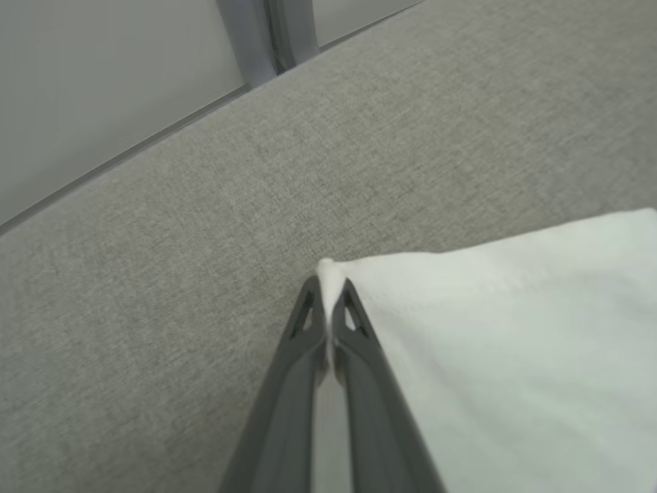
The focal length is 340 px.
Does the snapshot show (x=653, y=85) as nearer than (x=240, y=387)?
No

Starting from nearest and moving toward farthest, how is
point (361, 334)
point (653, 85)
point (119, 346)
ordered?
point (361, 334) → point (119, 346) → point (653, 85)

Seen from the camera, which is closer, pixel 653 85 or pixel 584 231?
pixel 584 231

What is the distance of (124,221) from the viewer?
122 millimetres

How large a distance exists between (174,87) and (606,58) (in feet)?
1.471

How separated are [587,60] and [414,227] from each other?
0.110 meters

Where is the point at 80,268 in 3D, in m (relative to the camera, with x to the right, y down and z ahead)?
(-0.086, 0.008, 0.116)

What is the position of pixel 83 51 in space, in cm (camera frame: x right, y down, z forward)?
(-24.7, -19.6, 34.1)

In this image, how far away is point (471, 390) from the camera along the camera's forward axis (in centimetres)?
9.2

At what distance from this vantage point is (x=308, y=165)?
125 mm

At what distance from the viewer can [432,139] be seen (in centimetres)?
12.5

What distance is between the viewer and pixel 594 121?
0.125 meters

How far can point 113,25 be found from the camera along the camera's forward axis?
338 mm

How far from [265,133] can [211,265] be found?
5.6 cm

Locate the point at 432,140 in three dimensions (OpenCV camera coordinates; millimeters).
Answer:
(38, -39, 125)

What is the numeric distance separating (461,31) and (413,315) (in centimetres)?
12.9

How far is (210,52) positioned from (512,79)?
0.402 metres

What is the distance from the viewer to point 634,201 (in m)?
0.112

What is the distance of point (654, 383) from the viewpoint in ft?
0.296

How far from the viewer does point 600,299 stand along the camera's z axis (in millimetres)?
99

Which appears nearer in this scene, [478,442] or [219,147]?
[478,442]

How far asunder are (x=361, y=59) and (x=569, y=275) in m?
0.117

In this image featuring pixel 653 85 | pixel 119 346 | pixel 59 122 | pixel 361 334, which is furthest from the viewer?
pixel 59 122
